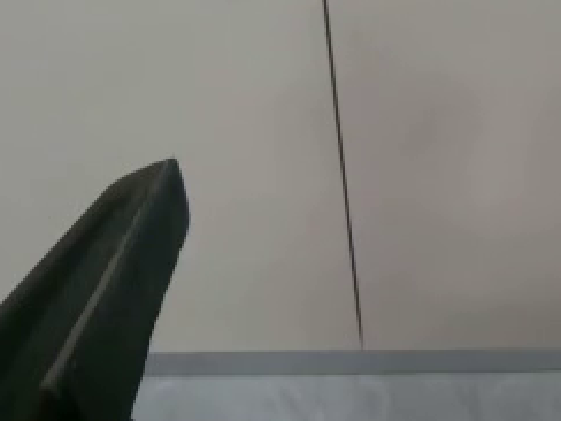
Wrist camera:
[INFO] depth to the spot at pixel (486,228): 24.8 inches
[INFO] the spot at pixel (419,28) z distance from camera: 20.1 inches
[INFO] line length the spot at pixel (486,228) to the spot at pixel (419,28): 7.9 inches
[INFO] depth at the spot at pixel (465,175): 23.3 inches
[INFO] range the spot at pixel (532,97) to the spot at pixel (465,175): 3.4 inches
[INFO] the spot at pixel (382,178) depth (from camera): 23.8 inches
